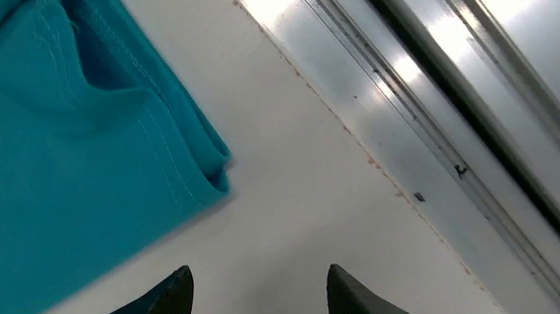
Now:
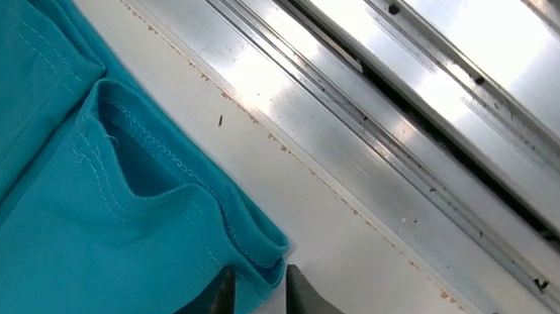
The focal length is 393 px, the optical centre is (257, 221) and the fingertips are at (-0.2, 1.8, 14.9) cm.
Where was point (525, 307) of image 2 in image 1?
[445, 189]
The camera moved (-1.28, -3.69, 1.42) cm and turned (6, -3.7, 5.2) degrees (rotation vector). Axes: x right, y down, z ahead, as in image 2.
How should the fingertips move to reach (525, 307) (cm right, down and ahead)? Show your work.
Same point in image 1: (445, 189)
Lens distortion: small
Without the rotation = (445, 189) rotated by (-6, 3.7, -5.2) degrees = (474, 211)
Shift in y = 211 − 307 = -96 px
Pixels from centre = 211 − 221 = -10 px
Depth = (focal length × move down − pixels from centre × move ahead) / shift = (393 × (-3.69) − (-10) × 1.42) / (-96) = (-1450.17 − (-14.2)) / (-96) = -1435.97 / (-96) = 15.0 cm
Right of the camera ≈ 10.5 cm
Down from the camera ≈ 3.4 cm
From the fingertips = (right, down, depth) − fingertips = (10.5, 3.4, 15.0) − (-0.2, 1.8, 14.9) = (10.7, 1.6, 0.1) cm
Between the fingers? no
